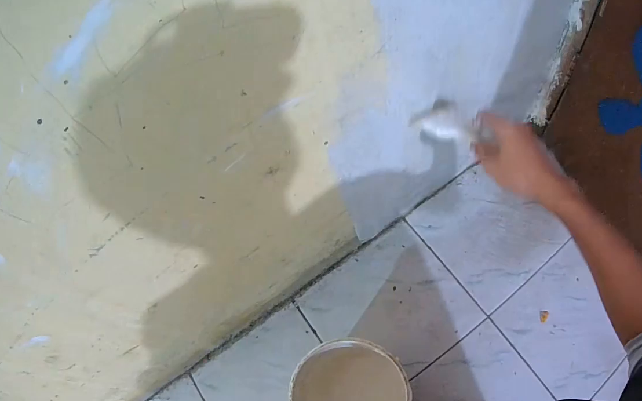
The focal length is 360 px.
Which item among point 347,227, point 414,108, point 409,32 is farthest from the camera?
point 347,227

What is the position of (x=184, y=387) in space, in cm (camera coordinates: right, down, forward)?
(-32.9, 41.3, 69.8)

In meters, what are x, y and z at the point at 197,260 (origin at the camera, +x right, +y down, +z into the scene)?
(-0.168, 0.076, 0.453)

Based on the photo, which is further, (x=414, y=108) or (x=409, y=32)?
(x=414, y=108)

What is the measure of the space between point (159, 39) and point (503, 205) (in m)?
0.772

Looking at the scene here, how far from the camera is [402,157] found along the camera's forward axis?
0.586 m

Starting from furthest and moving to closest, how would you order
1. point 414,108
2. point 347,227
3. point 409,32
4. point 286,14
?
point 347,227
point 414,108
point 409,32
point 286,14

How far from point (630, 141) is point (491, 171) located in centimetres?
38.6

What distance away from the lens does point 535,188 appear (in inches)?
13.76

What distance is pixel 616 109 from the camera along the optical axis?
49.9cm

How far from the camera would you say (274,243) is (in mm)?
535

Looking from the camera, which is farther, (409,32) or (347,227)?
(347,227)

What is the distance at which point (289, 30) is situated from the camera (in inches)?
11.67

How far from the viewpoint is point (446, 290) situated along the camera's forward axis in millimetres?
680

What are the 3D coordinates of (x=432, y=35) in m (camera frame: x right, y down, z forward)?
(0.131, -0.211, 0.397)

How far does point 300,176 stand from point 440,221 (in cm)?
42.0

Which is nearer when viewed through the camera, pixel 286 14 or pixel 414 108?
pixel 286 14

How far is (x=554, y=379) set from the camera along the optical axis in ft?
1.765

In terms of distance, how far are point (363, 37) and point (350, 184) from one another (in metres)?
0.251

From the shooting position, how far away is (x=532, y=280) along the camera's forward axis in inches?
25.52

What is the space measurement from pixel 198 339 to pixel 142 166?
443 mm

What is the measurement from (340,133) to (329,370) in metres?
0.381

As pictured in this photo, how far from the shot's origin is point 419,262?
0.717m
